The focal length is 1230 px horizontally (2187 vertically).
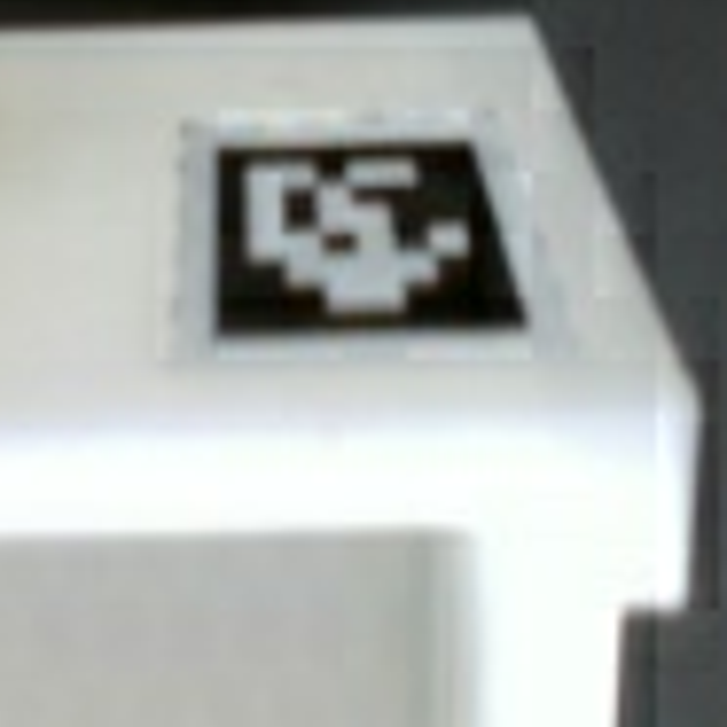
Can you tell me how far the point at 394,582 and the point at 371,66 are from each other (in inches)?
1.24

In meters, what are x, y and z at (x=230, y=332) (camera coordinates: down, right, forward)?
(-0.001, -0.008, 0.077)

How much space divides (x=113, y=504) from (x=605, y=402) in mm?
29

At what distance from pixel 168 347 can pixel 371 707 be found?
0.053 metres

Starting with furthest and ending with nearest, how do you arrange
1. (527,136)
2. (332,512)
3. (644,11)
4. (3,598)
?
(644,11) → (3,598) → (527,136) → (332,512)

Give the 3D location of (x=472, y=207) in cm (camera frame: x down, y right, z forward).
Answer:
(-0.6, 0.8, 8.8)

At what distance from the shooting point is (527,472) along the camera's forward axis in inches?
2.84

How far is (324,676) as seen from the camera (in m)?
0.122

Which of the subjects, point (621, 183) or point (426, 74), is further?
point (621, 183)

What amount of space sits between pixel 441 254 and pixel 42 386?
0.089ft

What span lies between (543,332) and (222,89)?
33mm

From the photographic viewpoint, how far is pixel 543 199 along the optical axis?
0.088 meters

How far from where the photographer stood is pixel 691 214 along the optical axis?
17.1 centimetres

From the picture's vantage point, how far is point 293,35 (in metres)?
0.106

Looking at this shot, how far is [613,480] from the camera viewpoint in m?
0.073

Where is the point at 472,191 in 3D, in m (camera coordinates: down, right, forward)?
(-0.007, 0.008, 0.089)

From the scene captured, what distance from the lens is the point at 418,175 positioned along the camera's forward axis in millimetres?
90

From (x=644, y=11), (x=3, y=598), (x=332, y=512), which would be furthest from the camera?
(x=644, y=11)

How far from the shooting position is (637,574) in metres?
0.075

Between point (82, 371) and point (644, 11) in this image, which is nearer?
point (82, 371)

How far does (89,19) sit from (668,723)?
104 millimetres

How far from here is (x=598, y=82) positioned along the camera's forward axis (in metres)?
0.165

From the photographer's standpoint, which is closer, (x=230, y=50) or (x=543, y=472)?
(x=543, y=472)
